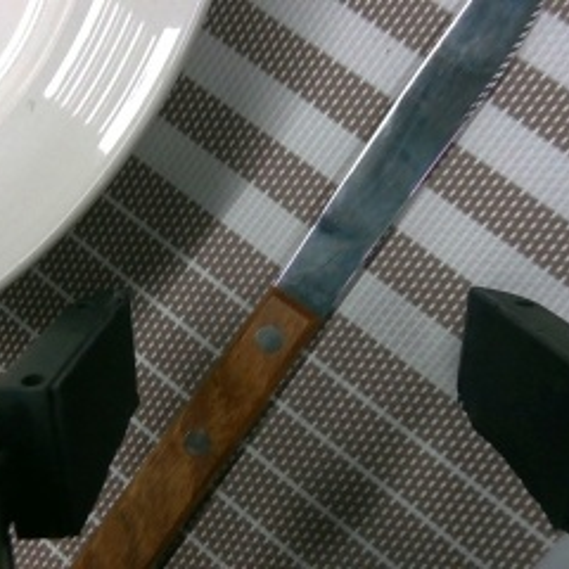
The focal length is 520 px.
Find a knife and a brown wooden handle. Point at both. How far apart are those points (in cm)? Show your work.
Knife: at (458, 74), depth ≈ 11.3 cm
Brown wooden handle: at (164, 491), depth ≈ 12.1 cm
Offset across the image ≈ 11.7 cm
Depth offset = 12.1 - 11.3 = 0.8 cm
Total distance = sqrt(offset across the image^2 + depth offset^2) = sqrt(11.7^2 + 0.8^2) = 11.7 cm
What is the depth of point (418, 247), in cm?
11.6
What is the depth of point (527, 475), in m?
0.08
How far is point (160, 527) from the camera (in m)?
0.12
